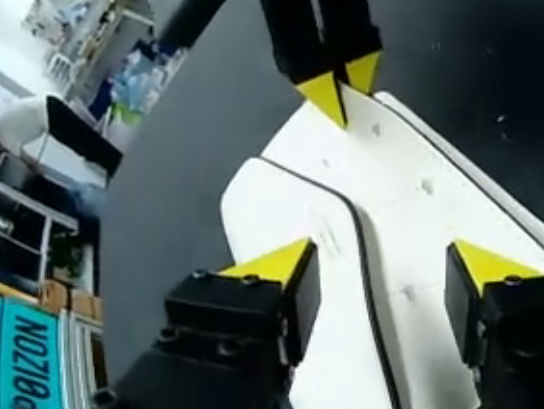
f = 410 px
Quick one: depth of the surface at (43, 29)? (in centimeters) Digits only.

413.9

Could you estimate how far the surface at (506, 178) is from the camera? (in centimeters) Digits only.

17.4

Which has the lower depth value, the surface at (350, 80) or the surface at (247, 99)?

surface at (350, 80)

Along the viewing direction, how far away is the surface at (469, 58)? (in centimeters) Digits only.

21.0

